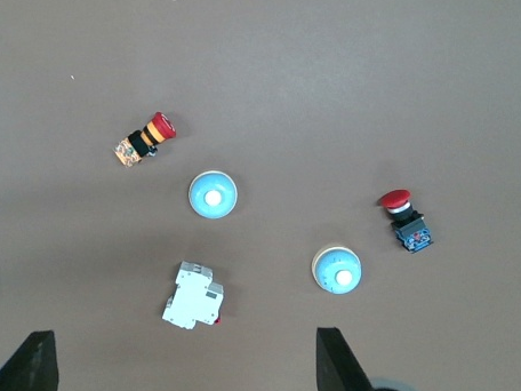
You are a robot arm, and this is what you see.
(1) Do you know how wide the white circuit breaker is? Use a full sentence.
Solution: The white circuit breaker is approximately 2.3 inches in width.
